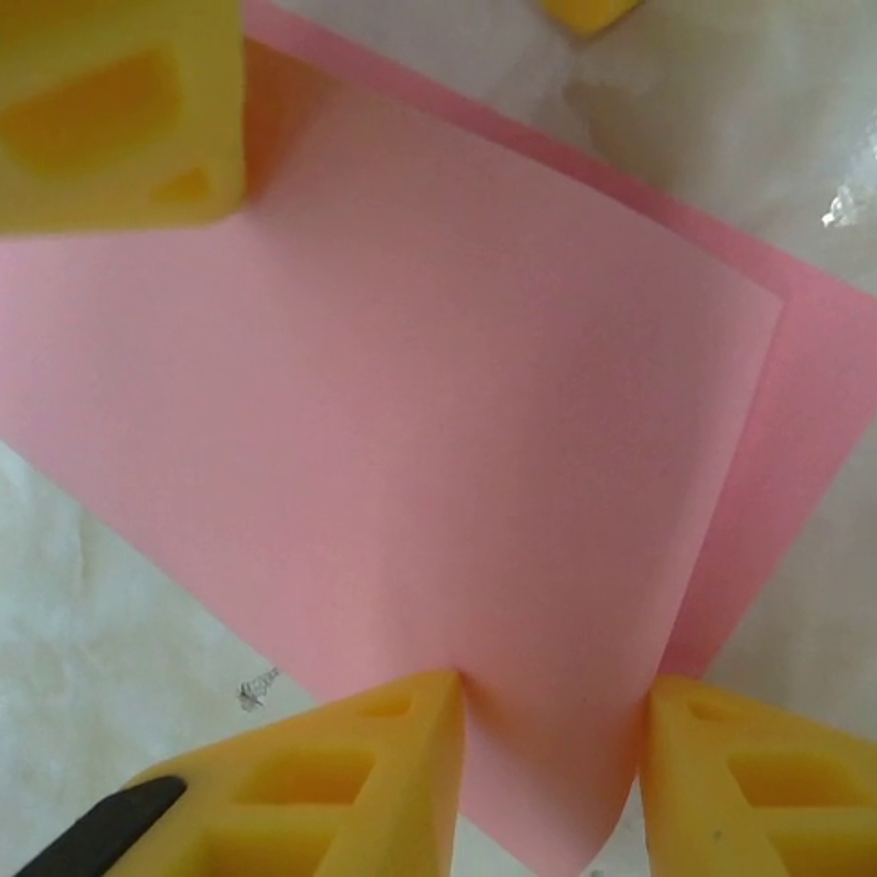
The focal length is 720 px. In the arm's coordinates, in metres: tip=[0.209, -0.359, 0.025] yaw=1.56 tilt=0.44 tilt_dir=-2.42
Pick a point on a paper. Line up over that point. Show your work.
Paper: pixel (417, 412)
Spot straight below the gripper: (578, 664)
Offset right in the image ≈ -0.025 m
Offset up in the image ≈ 0.037 m
Image right, in the arm's axes = (cos(yaw), sin(yaw)) = (cos(1.56), sin(1.56)) = (0.011, 1.000)
Image up, in the arm's axes = (-sin(yaw), cos(yaw)) = (-1.000, 0.011)
Move = offset right · image right + offset up · image up = -0.025 · (0.011, 1.000) + 0.037 · (-1.000, 0.011) = (-0.037, -0.025) m
New position = tip + move = (0.209, -0.359) + (-0.037, -0.025) = (0.172, -0.384) m
Length of the move = √((-0.037)² + (-0.025)²) = 0.045 m
Lined up to begin with (within 0.02 m)? 0.045 ≥ 0.02, so no
